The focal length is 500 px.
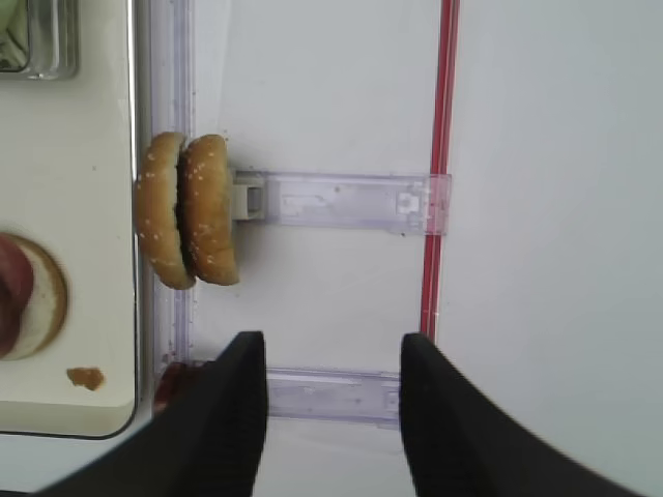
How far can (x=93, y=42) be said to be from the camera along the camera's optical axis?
317mm

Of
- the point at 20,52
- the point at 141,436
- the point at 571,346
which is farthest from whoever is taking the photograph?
the point at 571,346

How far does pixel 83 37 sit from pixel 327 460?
31.7 cm

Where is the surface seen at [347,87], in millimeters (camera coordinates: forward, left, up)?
(312, -8, 90)

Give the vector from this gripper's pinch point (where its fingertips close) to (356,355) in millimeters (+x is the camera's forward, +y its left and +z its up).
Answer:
(216, -15, -49)

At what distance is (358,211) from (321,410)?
13.7cm

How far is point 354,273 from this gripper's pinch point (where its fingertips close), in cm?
20.9

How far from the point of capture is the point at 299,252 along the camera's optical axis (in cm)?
32.9

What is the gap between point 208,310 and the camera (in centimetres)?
33.9

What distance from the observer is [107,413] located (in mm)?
346

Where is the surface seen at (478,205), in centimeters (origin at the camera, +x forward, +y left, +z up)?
(31.6, -9.0, 1.7)

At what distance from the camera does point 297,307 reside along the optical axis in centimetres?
33.4

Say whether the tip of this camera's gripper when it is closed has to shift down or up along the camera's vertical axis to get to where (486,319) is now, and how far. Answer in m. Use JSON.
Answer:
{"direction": "down", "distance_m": 0.023}

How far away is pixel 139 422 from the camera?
1.154 feet

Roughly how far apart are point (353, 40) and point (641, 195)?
19.8 cm

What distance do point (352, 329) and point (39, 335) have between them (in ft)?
0.671

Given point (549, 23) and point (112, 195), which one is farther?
point (112, 195)

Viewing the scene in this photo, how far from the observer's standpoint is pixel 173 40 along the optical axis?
31.5 centimetres

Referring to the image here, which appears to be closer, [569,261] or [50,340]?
[569,261]

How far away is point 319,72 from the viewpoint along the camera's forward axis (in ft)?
1.023

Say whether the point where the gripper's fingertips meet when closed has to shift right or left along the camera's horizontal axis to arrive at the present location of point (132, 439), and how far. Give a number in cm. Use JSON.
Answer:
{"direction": "left", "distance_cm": 3.0}

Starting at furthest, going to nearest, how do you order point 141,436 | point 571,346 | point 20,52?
point 571,346 > point 20,52 > point 141,436

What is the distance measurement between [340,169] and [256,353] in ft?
0.737

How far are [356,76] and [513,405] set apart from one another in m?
0.234

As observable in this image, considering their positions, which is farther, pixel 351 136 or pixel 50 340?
pixel 50 340

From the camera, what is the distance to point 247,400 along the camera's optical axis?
0.318ft

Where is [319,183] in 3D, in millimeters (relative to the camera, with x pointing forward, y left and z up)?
(321, 9, 31)
